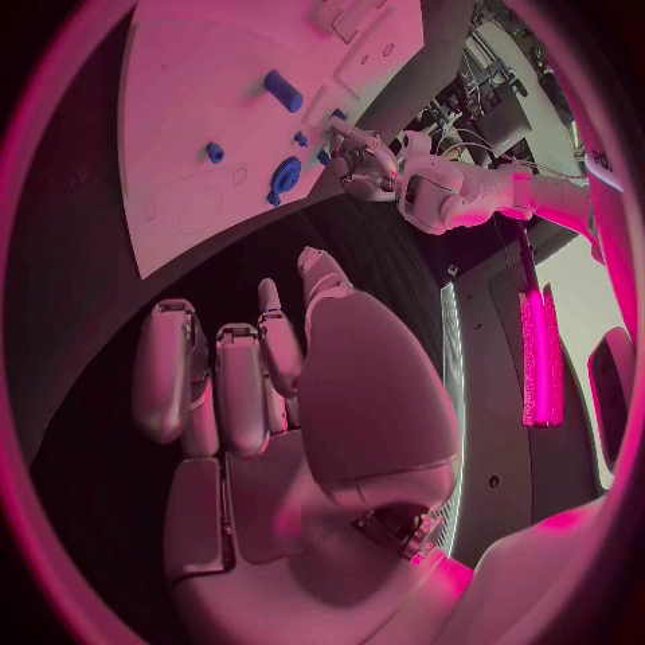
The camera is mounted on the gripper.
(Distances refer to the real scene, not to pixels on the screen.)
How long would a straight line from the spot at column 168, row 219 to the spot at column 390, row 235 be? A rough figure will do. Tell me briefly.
Around 6 ft, point to point.
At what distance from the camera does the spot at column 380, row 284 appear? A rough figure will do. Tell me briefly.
Its depth is about 4 ft.
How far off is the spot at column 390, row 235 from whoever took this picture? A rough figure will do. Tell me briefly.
Around 6 ft.
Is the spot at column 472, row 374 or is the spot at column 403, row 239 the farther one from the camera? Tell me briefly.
Looks like the spot at column 403, row 239.
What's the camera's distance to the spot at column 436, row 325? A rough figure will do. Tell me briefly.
6 ft.
